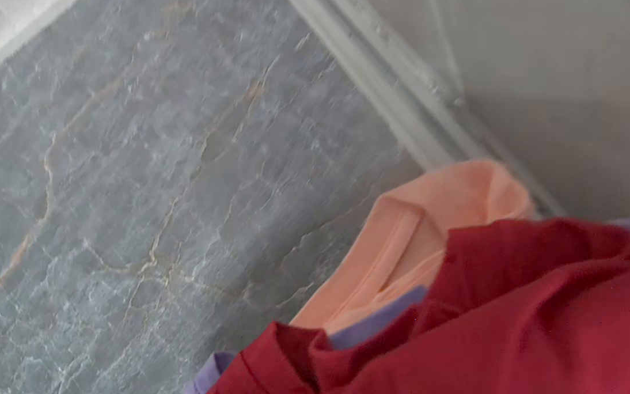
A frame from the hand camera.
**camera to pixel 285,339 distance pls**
0.158m

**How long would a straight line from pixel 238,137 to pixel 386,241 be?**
0.113m

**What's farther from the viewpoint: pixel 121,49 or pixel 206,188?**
pixel 121,49

